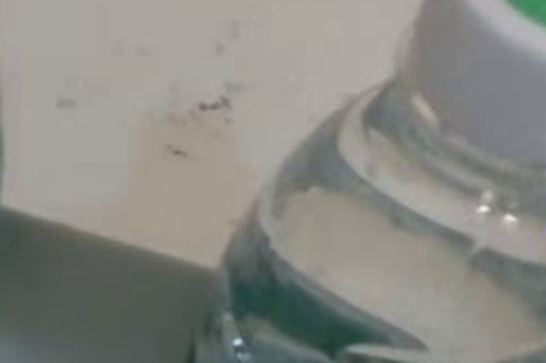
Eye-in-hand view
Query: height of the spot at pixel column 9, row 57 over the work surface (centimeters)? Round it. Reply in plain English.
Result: Its height is 0 centimeters.
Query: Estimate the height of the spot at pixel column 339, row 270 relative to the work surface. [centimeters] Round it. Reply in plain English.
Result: It's 14 centimeters up.
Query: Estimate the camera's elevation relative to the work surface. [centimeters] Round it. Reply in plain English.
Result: The camera is at 28 centimeters.
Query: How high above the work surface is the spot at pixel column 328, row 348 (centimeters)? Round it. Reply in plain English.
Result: Its height is 13 centimeters.
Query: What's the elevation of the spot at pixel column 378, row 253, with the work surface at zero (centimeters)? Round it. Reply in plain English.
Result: Its height is 14 centimeters.
